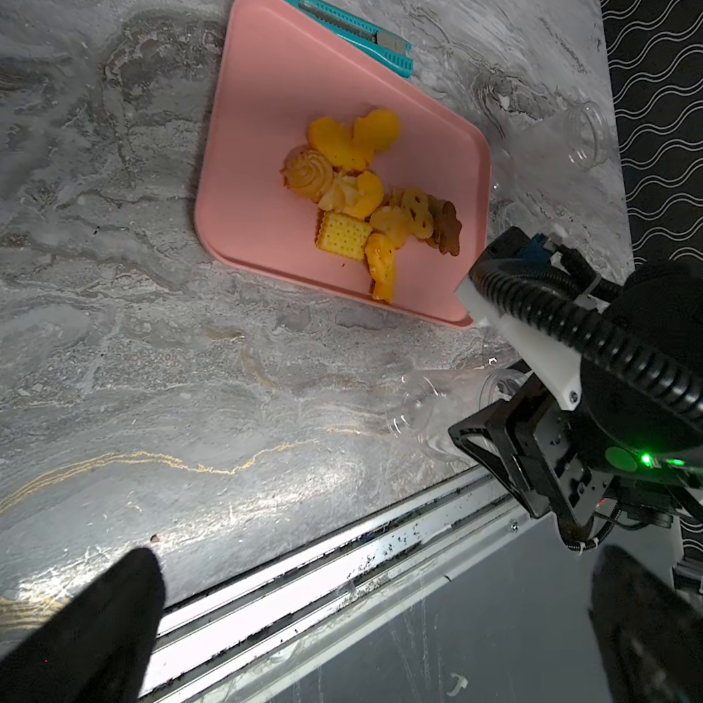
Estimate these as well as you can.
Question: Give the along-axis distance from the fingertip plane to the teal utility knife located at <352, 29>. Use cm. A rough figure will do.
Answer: 43 cm.

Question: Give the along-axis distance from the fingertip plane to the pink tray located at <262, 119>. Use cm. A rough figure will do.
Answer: 33 cm.

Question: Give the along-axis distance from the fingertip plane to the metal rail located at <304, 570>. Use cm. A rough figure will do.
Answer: 18 cm.

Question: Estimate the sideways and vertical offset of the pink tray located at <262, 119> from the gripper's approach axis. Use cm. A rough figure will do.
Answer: Left by 10 cm; up by 6 cm.

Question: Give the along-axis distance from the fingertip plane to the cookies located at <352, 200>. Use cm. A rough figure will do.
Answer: 32 cm.

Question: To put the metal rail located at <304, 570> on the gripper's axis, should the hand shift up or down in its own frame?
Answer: Down.

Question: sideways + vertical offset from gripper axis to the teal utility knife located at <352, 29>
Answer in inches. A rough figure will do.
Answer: Left by 1 in; up by 5 in.

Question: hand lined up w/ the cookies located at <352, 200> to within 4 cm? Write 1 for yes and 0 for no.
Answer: 1

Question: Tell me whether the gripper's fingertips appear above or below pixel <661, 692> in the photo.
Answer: Above.

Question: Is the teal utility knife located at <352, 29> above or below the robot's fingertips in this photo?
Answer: Above.

